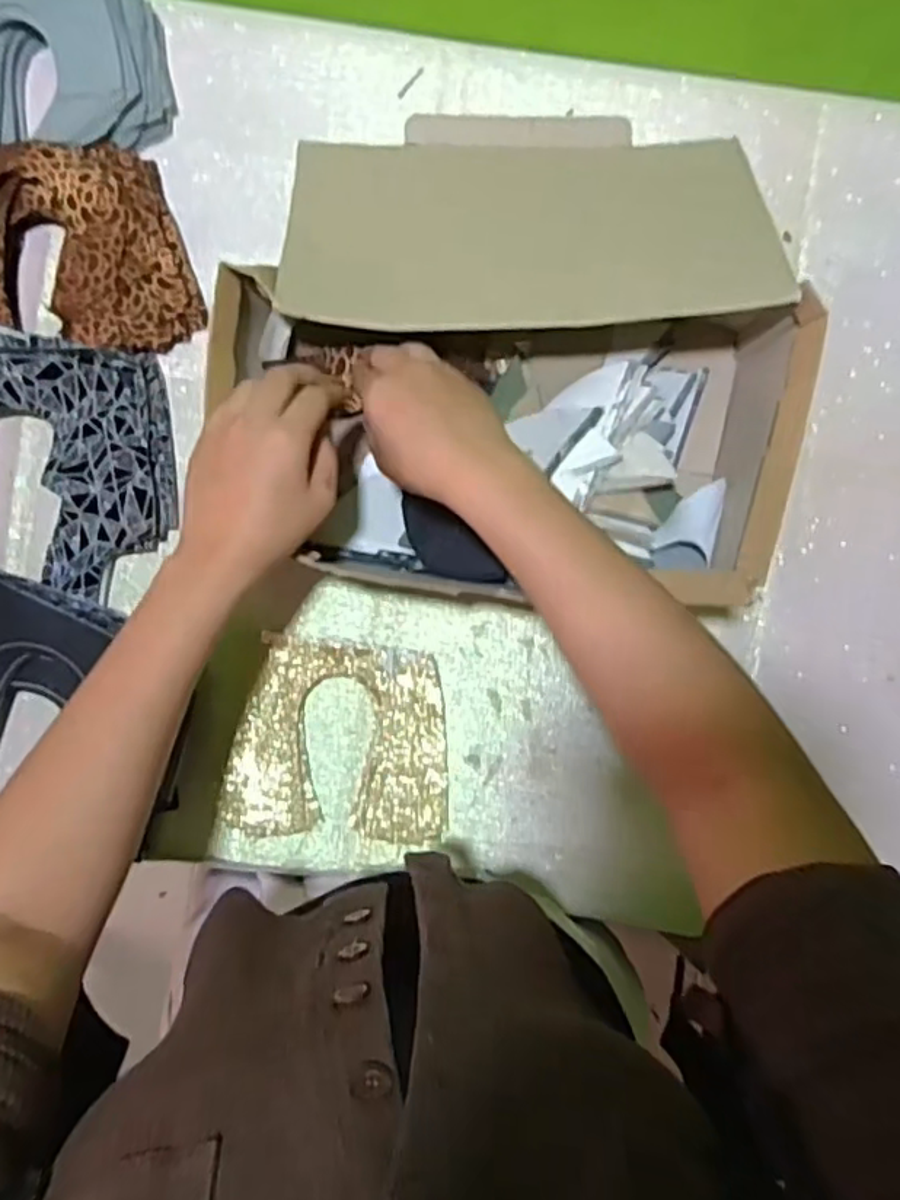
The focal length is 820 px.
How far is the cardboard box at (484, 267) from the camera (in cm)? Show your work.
Opposite edges: (209, 360), (822, 360)
True size ≈ 39.7 cm
Size in the image = 822 − 209 = 613 px
Distance from the camera = focal length × true size / size in the image = 820 × 39.7 / 613 = 53.1 cm
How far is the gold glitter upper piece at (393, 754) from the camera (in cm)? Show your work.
Opposite edges: (226, 764), (447, 764)
True size ≈ 15.2 cm
Size in the image = 447 − 226 = 221 px
Distance from the camera = focal length × true size / size in the image = 820 × 15.2 / 221 = 56.4 cm
